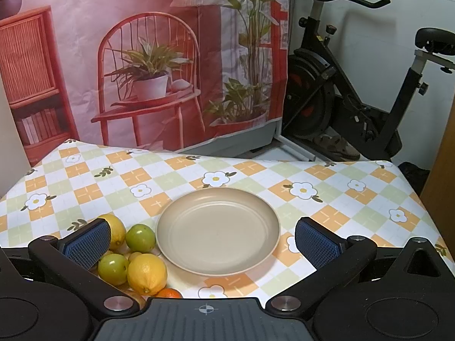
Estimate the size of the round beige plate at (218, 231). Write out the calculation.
Real size ≈ 19.7 cm
Edge pixels: (156, 234), (280, 230)
Apparent size = √((280 - 156)² + (234 - 230)²) = 124 px
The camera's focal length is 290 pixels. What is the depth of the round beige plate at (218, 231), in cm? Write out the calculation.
Distance from the camera = focal length × real size / apparent size = 290 × 19.7 / 124 = 46.1 cm
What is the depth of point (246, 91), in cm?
130.5
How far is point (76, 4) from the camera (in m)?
0.773
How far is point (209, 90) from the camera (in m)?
1.204
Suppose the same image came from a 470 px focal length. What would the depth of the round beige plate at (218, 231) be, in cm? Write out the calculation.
Distance from the camera = focal length × real size / apparent size = 470 × 19.7 / 124 = 74.7 cm
